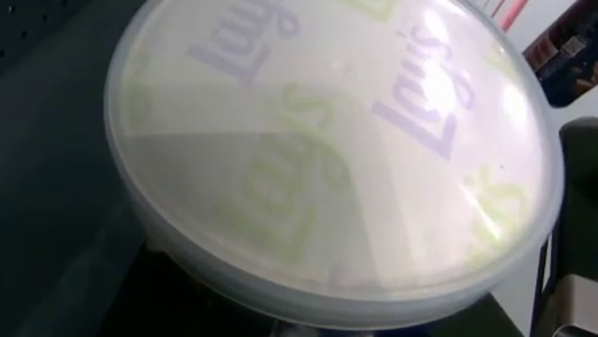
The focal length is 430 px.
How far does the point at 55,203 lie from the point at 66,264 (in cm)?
4.4

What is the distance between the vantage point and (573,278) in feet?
1.402

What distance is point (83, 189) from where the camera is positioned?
27.2 centimetres

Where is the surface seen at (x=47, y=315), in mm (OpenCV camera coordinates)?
(-141, 83, 226)

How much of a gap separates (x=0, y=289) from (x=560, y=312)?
1.475ft

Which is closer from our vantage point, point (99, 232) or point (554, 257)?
point (99, 232)

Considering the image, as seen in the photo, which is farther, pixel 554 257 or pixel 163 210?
pixel 554 257

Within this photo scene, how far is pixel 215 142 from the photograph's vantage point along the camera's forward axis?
62 millimetres

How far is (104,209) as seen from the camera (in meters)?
0.267

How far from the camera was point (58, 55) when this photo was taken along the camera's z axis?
337mm

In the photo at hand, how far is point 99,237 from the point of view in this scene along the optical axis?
25.6cm

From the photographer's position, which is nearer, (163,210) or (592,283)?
(163,210)

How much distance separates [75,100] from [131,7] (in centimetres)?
11.9

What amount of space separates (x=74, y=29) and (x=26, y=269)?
219 millimetres

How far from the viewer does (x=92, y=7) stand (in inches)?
14.84

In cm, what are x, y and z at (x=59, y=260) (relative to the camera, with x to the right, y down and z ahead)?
(-14.4, 5.6, 24.4)

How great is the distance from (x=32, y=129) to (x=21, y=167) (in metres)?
0.033

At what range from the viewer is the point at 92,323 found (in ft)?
0.749

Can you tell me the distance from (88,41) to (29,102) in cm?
7.8

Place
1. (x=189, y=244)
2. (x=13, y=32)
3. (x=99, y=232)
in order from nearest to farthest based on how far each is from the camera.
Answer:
(x=189, y=244), (x=99, y=232), (x=13, y=32)

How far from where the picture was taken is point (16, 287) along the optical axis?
0.232 metres

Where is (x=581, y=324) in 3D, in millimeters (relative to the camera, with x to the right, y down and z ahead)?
(245, 137, 400)

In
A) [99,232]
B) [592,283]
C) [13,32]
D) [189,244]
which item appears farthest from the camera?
[592,283]
